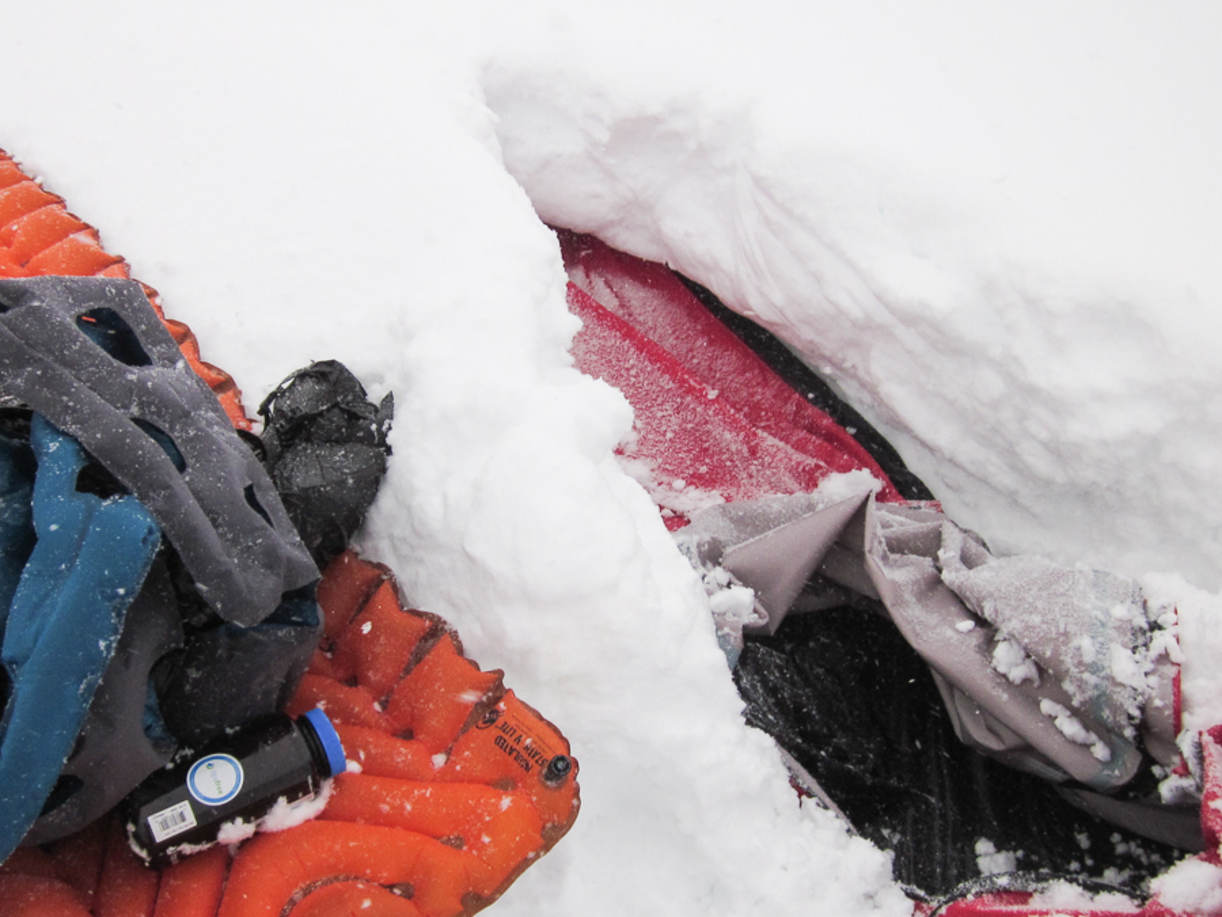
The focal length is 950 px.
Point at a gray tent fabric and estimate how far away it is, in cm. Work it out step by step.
Pixel: (976, 633)
Edges: (712, 507), (1196, 817)
Size in pixels = √((1196 − 712)² + (817 − 507)²) = 575 px
Physical size ≈ 58.0 cm
Distance from the camera = focal length × physical size ÷ size in pixels = 950 × 58.0 ÷ 575 = 95.8 cm
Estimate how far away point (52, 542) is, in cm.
64.0
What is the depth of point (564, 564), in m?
0.898
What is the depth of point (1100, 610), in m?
0.893
